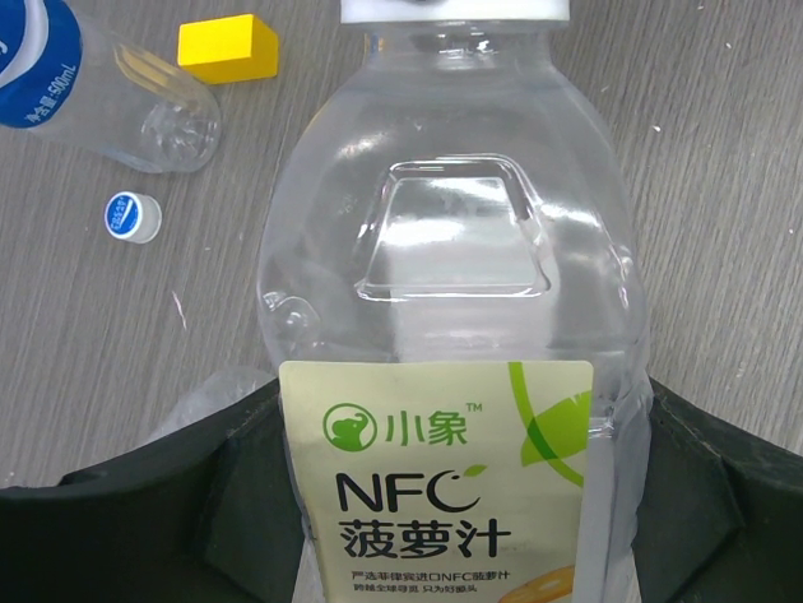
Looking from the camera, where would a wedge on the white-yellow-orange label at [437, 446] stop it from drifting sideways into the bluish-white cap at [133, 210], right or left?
left
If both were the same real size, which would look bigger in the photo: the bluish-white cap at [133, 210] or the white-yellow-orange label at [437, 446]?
the white-yellow-orange label
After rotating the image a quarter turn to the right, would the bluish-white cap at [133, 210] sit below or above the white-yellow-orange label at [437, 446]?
above
